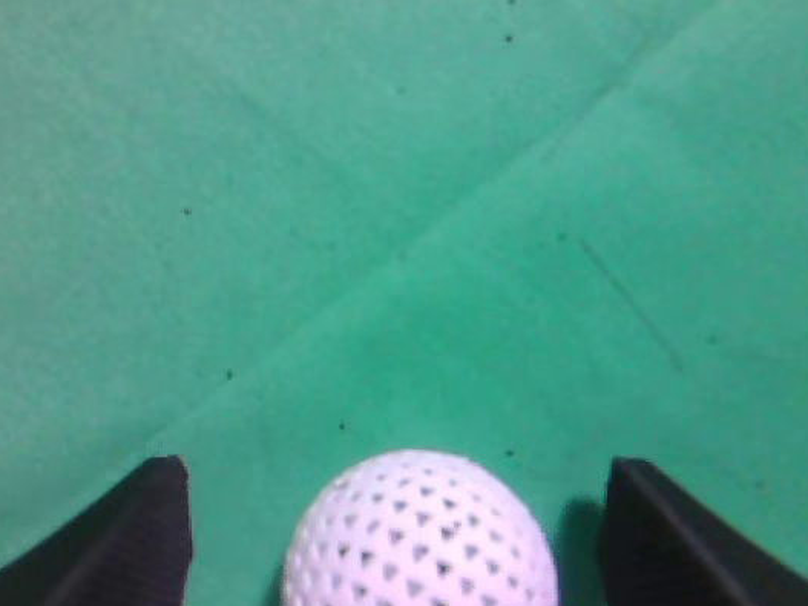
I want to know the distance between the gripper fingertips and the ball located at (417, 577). The gap is 2.6cm.
